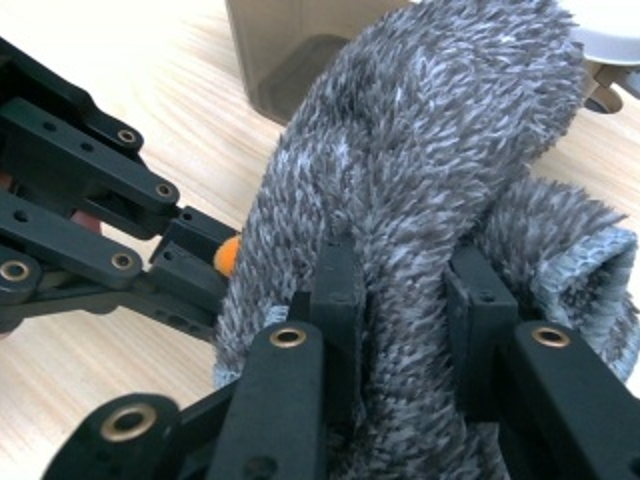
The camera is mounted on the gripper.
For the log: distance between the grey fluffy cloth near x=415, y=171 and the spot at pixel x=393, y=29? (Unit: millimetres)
36

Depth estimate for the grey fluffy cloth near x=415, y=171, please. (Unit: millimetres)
86

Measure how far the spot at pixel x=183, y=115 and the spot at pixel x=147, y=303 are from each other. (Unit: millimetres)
217

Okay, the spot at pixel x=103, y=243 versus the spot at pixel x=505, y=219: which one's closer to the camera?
spot at pixel x=505, y=219

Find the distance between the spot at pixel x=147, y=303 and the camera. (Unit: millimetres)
119

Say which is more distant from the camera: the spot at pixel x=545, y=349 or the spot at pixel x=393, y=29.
spot at pixel x=393, y=29

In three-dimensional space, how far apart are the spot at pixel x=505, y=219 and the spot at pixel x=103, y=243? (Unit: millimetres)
96

